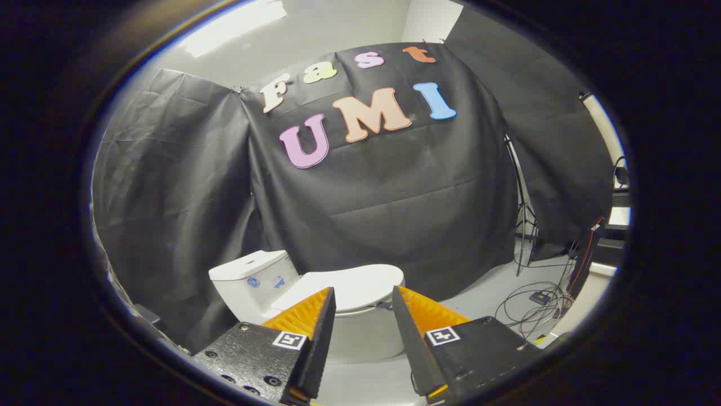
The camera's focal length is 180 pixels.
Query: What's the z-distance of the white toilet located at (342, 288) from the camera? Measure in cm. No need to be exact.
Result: Its depth is about 55 cm.
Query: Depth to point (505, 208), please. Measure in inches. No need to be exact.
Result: 30 in, roughly.
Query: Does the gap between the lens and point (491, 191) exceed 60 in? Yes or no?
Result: no
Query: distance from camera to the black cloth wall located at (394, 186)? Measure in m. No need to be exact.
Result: 0.84 m.
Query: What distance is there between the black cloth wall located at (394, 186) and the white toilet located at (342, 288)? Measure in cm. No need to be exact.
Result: 55 cm or so.
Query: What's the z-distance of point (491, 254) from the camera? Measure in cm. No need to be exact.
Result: It's about 80 cm away.
